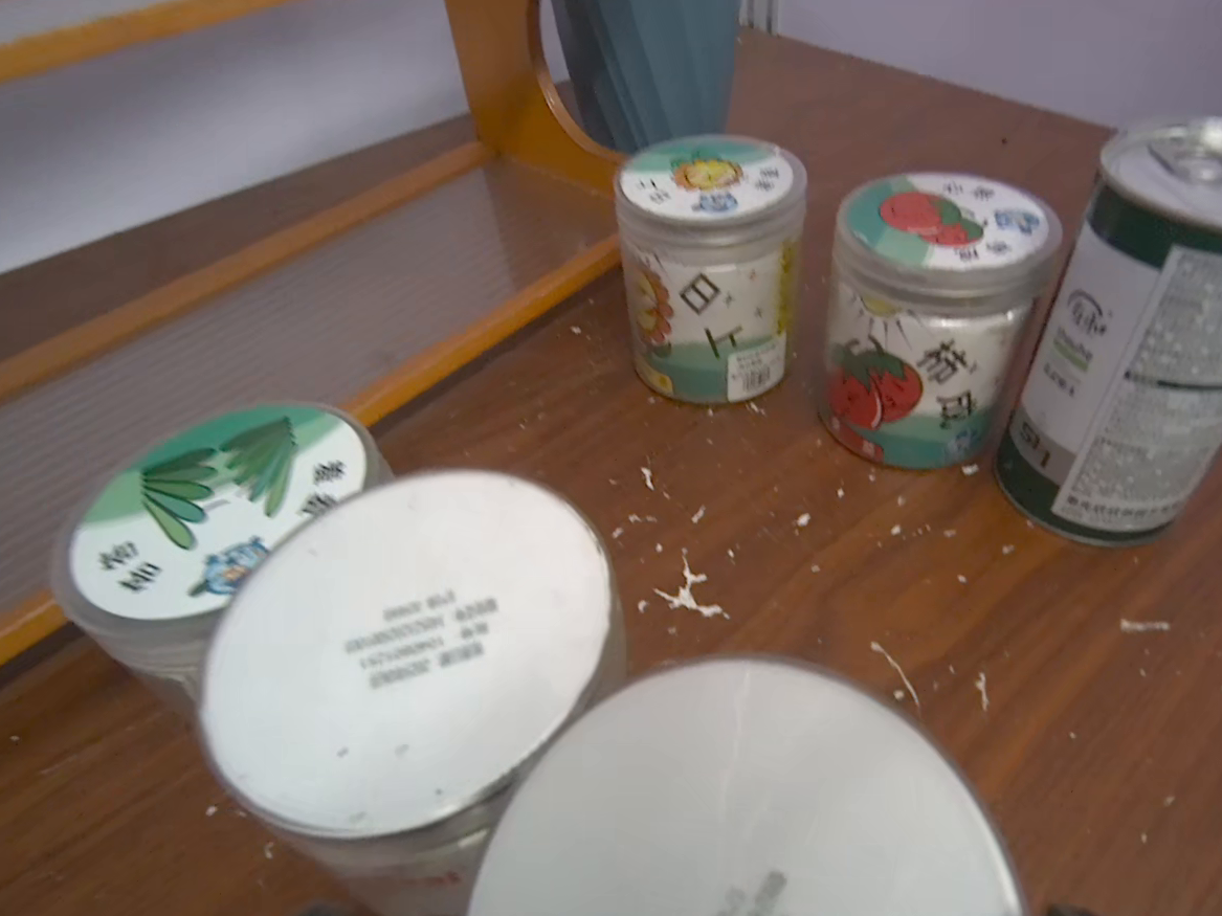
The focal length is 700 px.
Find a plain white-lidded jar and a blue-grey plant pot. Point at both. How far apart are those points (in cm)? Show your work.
Plain white-lidded jar: pixel (750, 906), depth ~ 9.8 cm
Blue-grey plant pot: pixel (645, 12), depth ~ 45.2 cm
Gap across the image ~ 35.6 cm
Depth gap = 45.2 - 9.8 = 35.4 cm
Distance = sqrt(gap across the image**2 + depth gap**2) = sqrt(35.6**2 + 35.4**2) = 50.2 cm
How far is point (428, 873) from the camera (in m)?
0.12
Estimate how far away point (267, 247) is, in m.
0.42
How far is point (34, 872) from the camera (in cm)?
21.3
